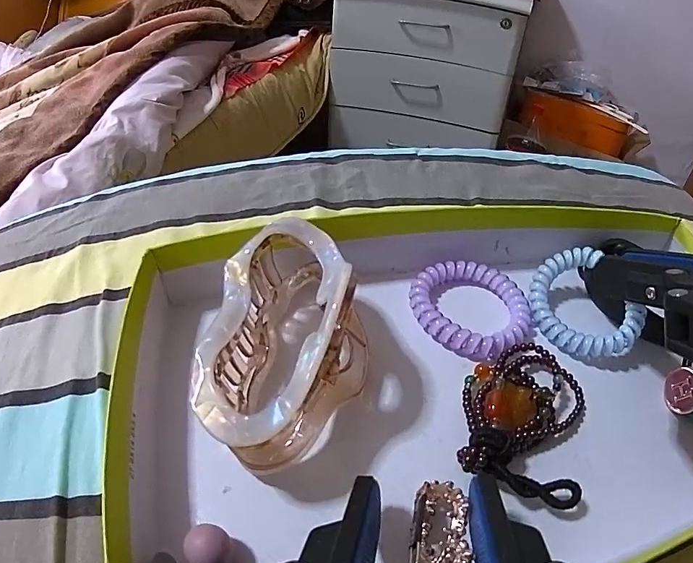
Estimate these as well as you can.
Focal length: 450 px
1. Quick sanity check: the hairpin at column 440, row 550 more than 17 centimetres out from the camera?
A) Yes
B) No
B
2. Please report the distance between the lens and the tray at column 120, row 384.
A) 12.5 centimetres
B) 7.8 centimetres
A
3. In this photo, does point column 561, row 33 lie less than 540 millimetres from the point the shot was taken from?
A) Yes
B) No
B
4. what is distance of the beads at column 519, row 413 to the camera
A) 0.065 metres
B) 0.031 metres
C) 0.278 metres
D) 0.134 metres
D
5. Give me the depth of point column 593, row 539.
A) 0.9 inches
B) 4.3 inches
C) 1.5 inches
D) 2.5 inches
B
